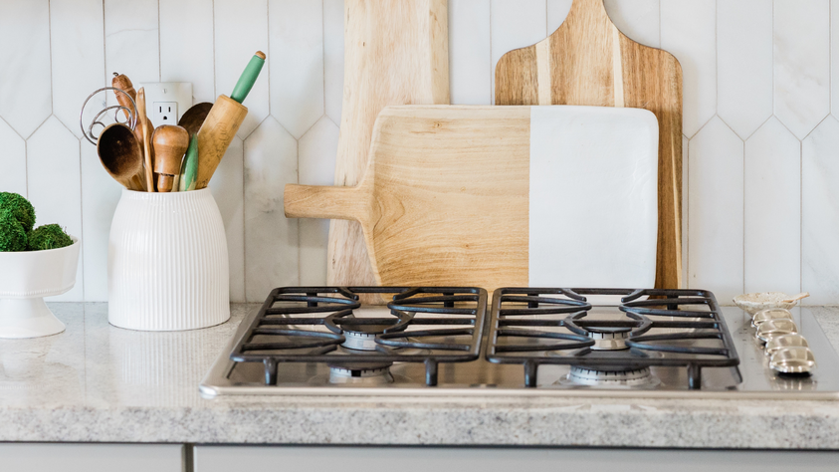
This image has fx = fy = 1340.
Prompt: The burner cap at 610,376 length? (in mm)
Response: ~96 mm

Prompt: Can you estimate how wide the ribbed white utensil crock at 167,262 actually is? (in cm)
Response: ~15 cm

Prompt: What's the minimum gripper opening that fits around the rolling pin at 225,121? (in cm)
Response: ~4 cm

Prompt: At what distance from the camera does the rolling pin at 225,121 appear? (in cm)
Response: ~174 cm

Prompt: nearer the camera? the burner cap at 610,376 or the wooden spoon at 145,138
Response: the burner cap

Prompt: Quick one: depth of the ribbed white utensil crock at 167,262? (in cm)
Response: ~167 cm

